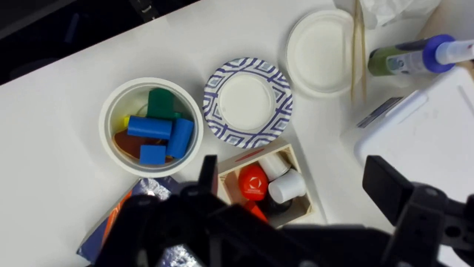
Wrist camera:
Want the blue cube at 152,154 farther from the image centre? Push it from which side, right or left?
Right

If you covered the left half of this photo with your hand, would most of the plain white plate at 320,52 still be visible?
Yes

Which way should the white bowl at 104,122 slide to reach the nearer side edge of the photo, left or right?
Left

